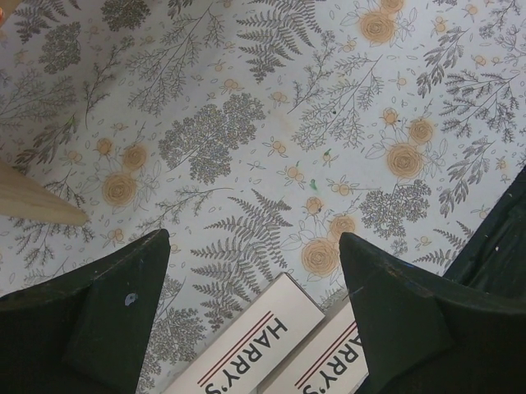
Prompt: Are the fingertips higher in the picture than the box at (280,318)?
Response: Yes.

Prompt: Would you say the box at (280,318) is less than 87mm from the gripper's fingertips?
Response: No.

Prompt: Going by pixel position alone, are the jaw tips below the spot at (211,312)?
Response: No.

